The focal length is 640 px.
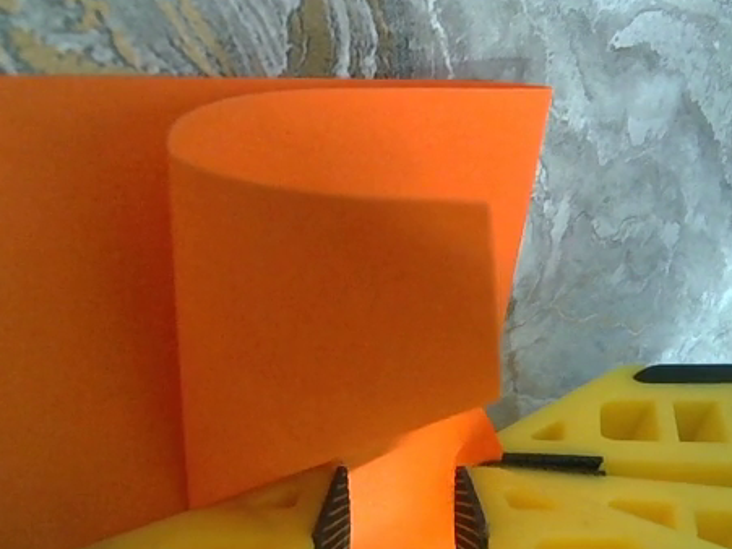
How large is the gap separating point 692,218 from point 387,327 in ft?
0.406

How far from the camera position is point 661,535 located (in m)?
0.067

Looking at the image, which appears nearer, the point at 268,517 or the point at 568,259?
the point at 268,517

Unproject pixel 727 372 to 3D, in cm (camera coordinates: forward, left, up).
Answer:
(11.9, -7.0, -1.9)

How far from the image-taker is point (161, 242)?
0.196 ft

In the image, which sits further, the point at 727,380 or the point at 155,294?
the point at 727,380

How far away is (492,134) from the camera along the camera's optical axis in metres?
0.090

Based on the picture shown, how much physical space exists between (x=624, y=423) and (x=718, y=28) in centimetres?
9.4

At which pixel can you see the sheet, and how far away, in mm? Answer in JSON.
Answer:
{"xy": [26, 293], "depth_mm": 53}

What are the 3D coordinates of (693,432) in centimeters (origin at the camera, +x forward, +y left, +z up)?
(11.7, -6.1, -3.0)

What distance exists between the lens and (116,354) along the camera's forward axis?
0.198 feet

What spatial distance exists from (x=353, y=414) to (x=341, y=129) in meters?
0.037

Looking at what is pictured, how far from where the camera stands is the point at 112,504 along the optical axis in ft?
0.218

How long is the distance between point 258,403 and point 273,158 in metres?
0.028

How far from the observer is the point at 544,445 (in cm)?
11.0

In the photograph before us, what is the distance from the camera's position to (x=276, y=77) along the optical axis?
67mm

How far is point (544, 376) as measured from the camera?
13.5 cm
